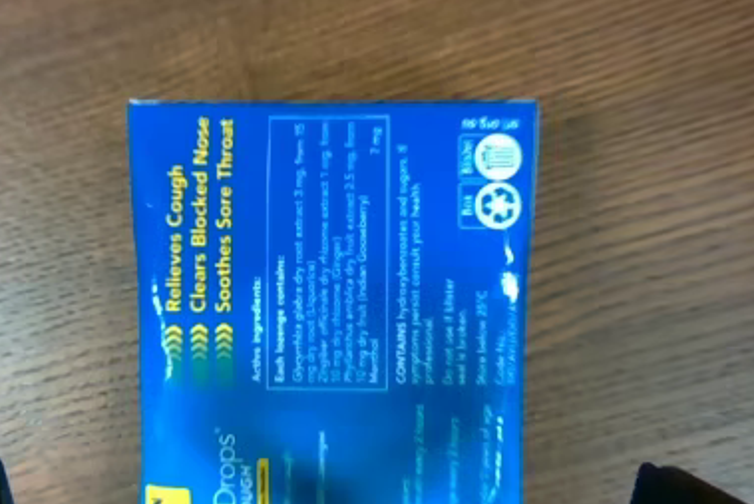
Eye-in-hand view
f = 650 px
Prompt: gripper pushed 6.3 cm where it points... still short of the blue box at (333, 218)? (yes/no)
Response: No.

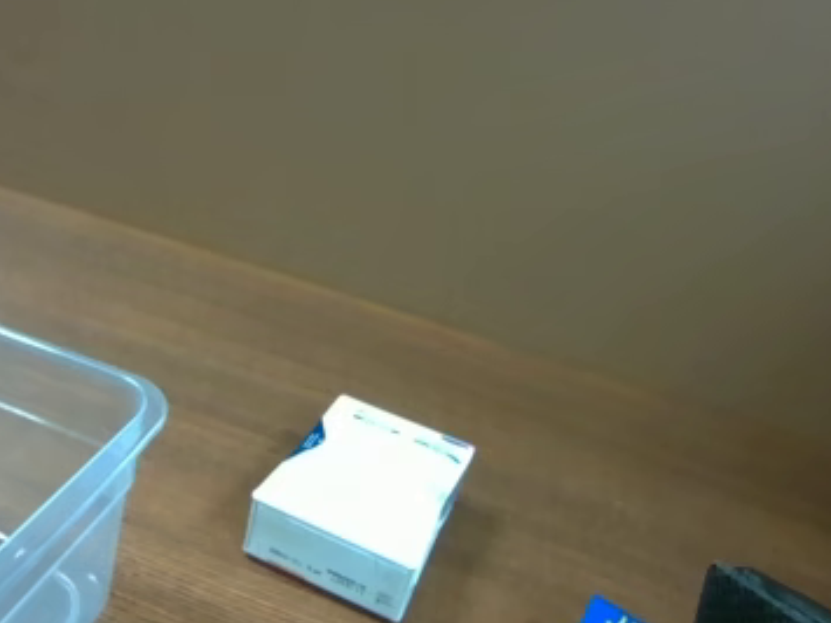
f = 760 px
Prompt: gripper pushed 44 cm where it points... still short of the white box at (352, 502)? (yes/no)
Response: No.

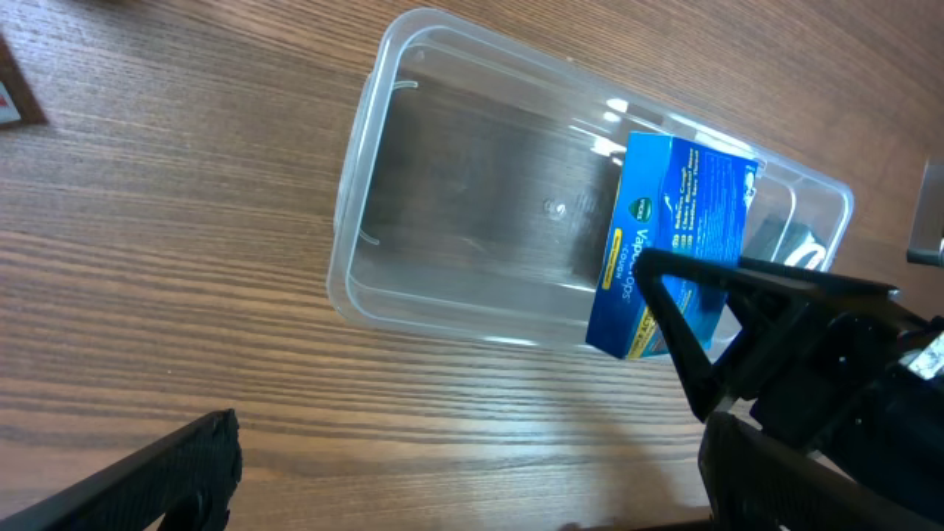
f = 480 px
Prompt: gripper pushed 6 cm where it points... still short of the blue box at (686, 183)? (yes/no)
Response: Yes.

